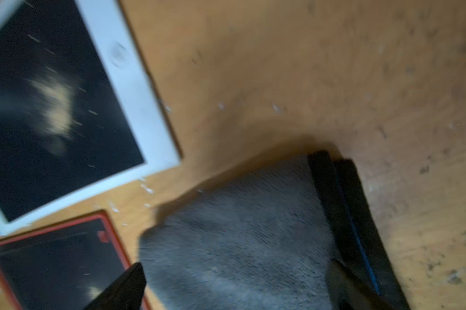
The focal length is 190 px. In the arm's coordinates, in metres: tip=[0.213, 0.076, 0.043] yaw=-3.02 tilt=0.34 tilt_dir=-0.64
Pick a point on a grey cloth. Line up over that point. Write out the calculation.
Grey cloth: pixel (235, 257)
Where the gripper would land: (240, 238)
Offset right in the image ~ -0.004 m
Offset up in the image ~ -0.013 m
Image right, in the arm's axes = (cos(yaw), sin(yaw)) = (cos(-3.02), sin(-3.02)) = (-0.993, -0.121)
Image up, in the arm's axes = (-sin(yaw), cos(yaw)) = (0.121, -0.993)
Move = offset right * image right + offset up * image up = -0.004 * (-0.993, -0.121) + (-0.013) * (0.121, -0.993) = (0.002, 0.013) m
Target = tip + move = (0.213, 0.076) + (0.002, 0.013) = (0.215, 0.089) m
Distance to move = sqrt(0.002**2 + 0.013**2) = 0.013 m
Lined up to begin with (within 0.02 m)? 0.013 < 0.02, so yes
